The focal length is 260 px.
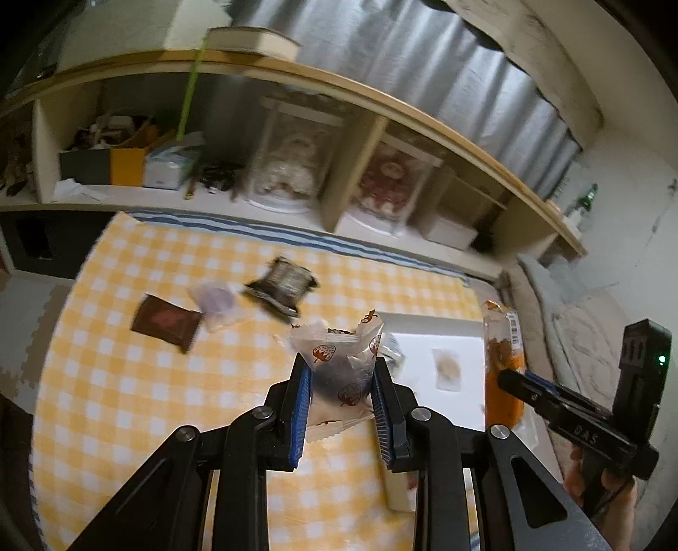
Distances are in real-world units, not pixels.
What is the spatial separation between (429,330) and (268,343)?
266 millimetres

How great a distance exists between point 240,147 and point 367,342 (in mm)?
643

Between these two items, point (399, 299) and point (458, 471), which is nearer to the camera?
point (458, 471)

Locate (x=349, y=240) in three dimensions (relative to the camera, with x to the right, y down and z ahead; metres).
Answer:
(0.020, -0.104, 0.515)

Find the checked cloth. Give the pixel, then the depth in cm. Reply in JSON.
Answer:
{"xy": [127, 403], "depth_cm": 20.1}

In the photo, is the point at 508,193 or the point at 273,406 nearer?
the point at 273,406

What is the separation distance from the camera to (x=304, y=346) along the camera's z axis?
0.335ft

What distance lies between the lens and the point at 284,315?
0.36 meters

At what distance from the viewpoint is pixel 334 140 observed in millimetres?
451

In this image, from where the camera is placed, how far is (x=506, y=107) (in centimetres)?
57.1

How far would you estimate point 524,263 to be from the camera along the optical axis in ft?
2.14

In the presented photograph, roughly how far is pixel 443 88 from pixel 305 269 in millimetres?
641

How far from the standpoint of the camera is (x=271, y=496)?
0.700 ft

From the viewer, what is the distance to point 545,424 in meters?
0.46

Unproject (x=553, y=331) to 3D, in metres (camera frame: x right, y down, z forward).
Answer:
(0.542, 0.090, 0.527)

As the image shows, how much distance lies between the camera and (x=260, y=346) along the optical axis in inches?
12.41

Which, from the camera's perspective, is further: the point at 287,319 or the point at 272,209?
the point at 272,209

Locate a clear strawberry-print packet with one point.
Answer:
(339,360)

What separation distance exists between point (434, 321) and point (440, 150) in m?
0.36

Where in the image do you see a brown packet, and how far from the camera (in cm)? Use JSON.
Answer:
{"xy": [165, 323], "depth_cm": 26.7}
